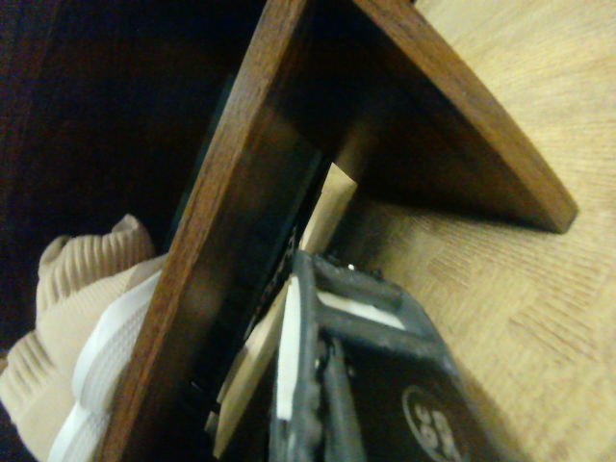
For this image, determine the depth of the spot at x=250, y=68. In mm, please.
86 mm
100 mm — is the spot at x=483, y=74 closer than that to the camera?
no
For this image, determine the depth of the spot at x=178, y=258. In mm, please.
97 mm
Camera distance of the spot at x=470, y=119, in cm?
8.8 cm
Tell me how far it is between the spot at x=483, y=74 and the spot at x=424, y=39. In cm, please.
16.6 cm
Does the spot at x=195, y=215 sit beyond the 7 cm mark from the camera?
yes
